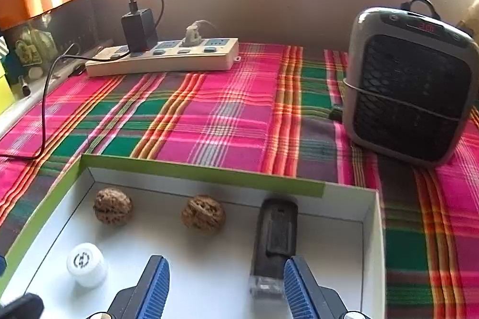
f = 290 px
Operator: To get the power strip sharp after focusing on the walnut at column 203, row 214, would the focus have to move closer in?
Robot: no
Operator: A laser rangefinder at the camera fires one pulse that strikes both the power strip and the walnut. Does the reflection off the power strip come back earlier?
Robot: no
